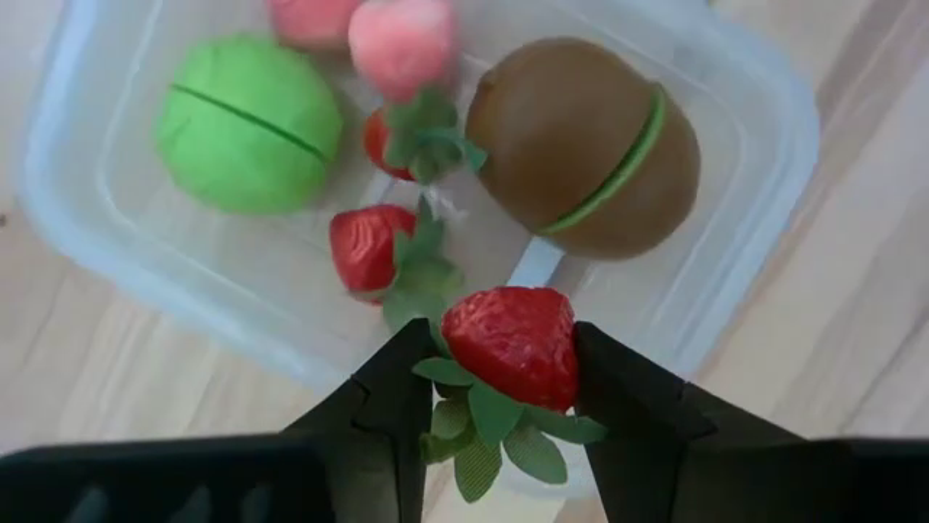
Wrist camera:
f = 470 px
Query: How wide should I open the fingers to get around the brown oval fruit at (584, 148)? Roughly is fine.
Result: 62 mm
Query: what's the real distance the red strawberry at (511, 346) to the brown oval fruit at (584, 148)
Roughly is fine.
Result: 52 mm
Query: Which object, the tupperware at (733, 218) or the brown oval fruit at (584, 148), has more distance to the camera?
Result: the tupperware
